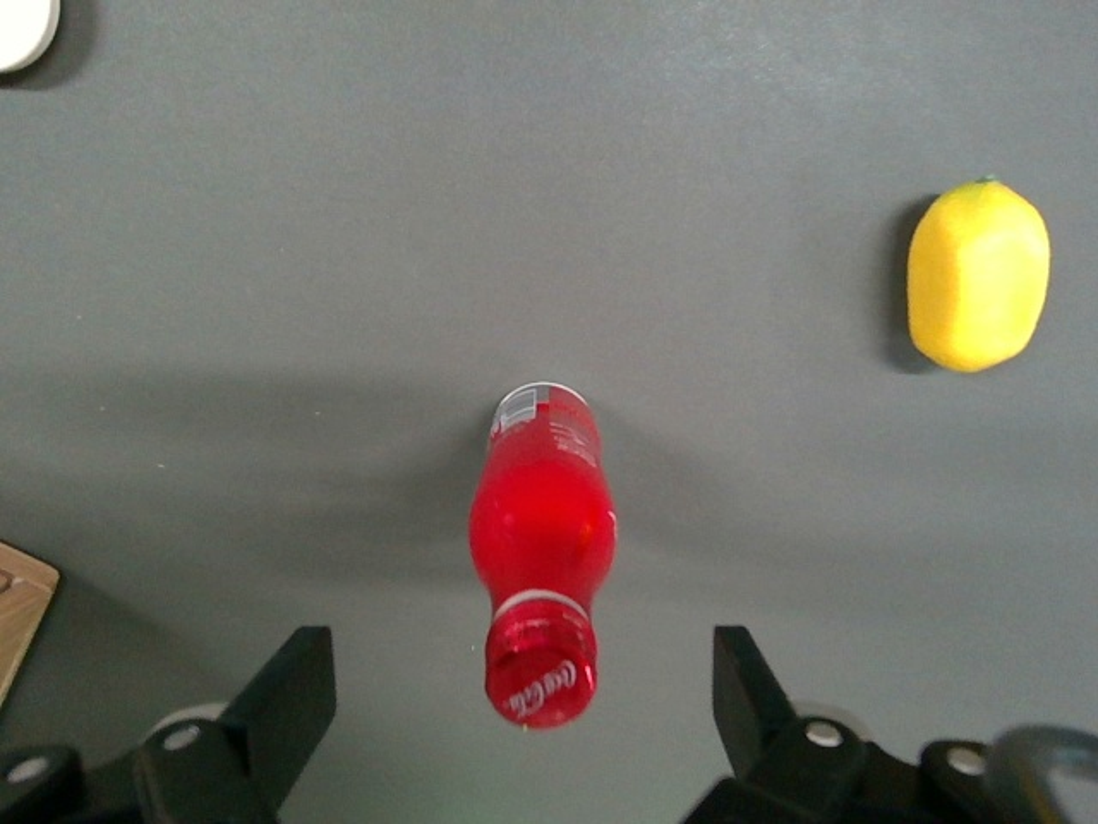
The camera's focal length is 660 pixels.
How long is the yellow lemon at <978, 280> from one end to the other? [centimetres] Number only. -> 8.2
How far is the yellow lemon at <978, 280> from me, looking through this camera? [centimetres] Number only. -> 27.1
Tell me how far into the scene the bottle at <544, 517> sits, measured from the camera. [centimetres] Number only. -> 20.4
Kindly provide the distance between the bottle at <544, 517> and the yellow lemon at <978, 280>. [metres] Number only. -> 0.210
